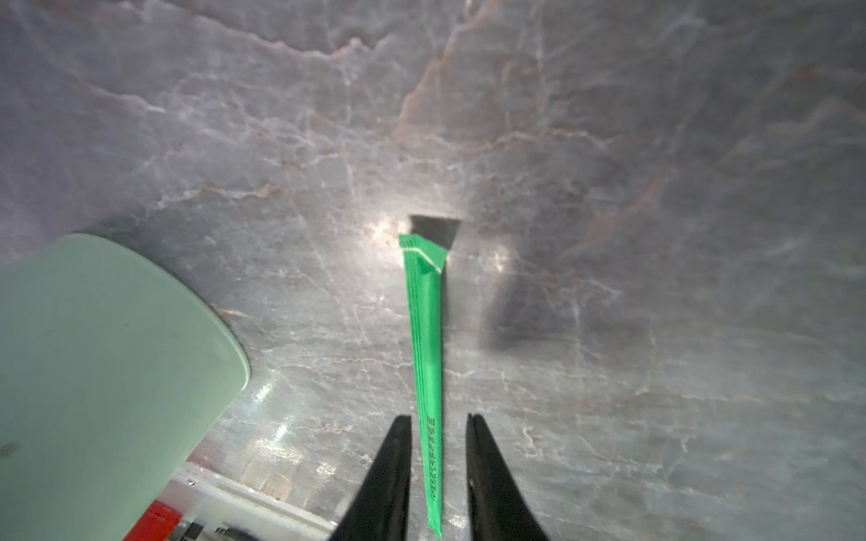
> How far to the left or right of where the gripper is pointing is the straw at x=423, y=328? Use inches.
0.2 inches to the left.
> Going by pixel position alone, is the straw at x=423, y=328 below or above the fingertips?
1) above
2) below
1) above
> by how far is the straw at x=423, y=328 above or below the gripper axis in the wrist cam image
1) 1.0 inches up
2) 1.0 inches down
1) 1.0 inches up
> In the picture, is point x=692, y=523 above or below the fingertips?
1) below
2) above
1) below
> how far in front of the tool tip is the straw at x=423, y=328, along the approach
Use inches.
0.7 inches.
